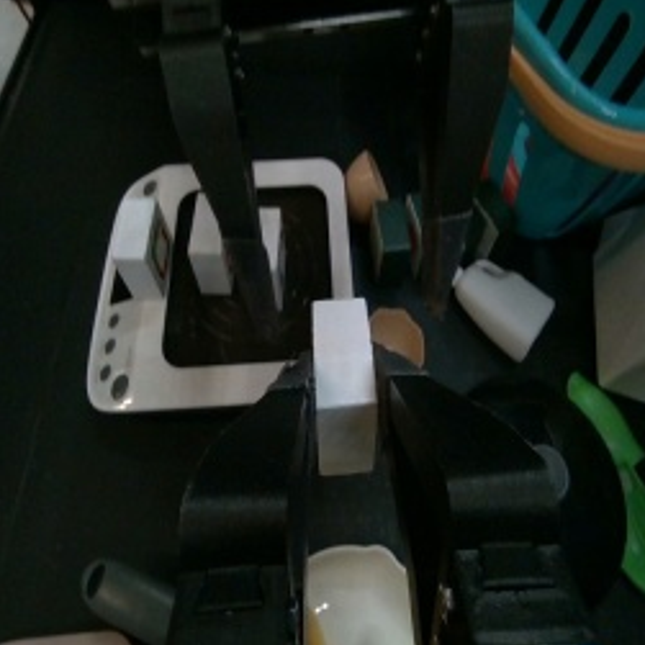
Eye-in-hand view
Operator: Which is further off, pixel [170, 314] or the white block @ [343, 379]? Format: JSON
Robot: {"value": "pixel [170, 314]"}
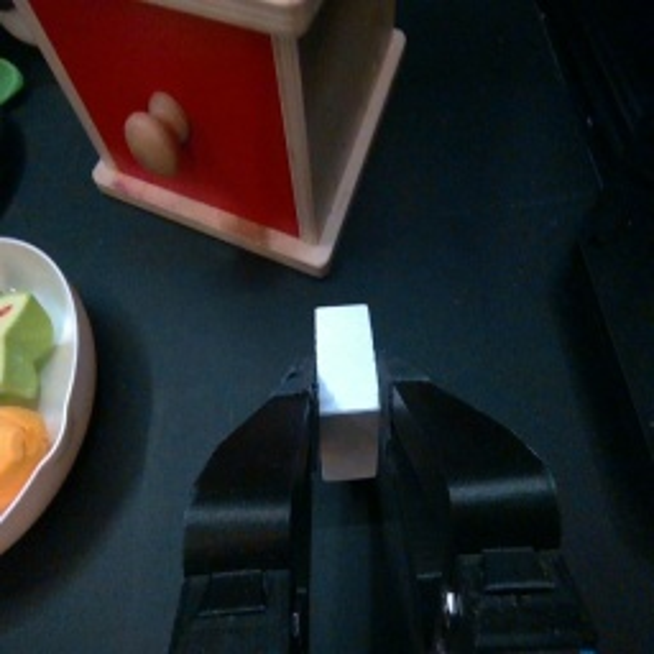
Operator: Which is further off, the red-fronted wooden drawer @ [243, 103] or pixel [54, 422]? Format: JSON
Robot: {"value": "pixel [54, 422]"}
